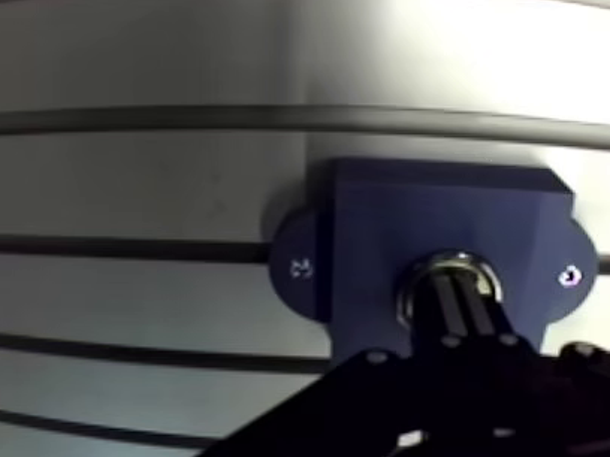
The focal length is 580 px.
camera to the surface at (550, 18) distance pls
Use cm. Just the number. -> 16
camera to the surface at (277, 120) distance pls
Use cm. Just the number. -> 19
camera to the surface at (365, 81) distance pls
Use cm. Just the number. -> 18
